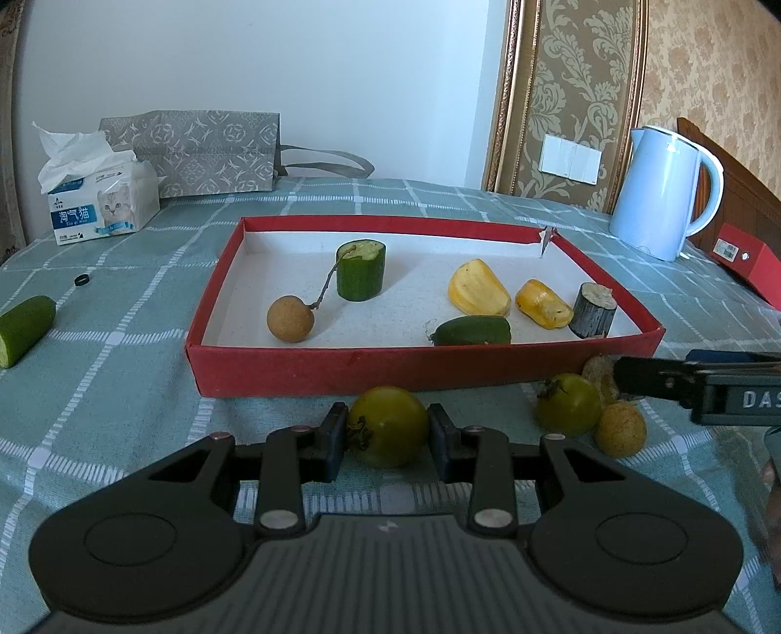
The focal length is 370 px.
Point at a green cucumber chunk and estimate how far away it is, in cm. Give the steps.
Location: (473, 328)
Edge pixels: (434, 331), (510, 329)
Span in the image = √((510 - 434)² + (331 - 329)²) = 76 px
Physical span ≈ 4.3 cm
Distance from the camera = focal length · physical span / span in the image = 370 · 4.3 / 76 = 20.9 cm
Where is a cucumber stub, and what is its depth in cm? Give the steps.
Location: (361, 265)
Edge pixels: (360, 240), (360, 301)
Span in the image = 301 - 240 = 61 px
Physical span ≈ 4.3 cm
Distance from the camera = focal length · physical span / span in the image = 370 · 4.3 / 61 = 26.1 cm
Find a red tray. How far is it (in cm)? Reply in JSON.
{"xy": [261, 368], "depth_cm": 16.4}
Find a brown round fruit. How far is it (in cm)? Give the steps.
Location: (288, 318)
Edge pixels: (272, 303), (306, 336)
Span in the image = √((306 - 272)² + (336 - 303)²) = 47 px
Physical span ≈ 2.7 cm
Distance from the camera = focal length · physical span / span in the image = 370 · 2.7 / 47 = 21.3 cm
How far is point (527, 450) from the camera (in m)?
0.10
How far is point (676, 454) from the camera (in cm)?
16.0
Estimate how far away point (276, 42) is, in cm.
58.0
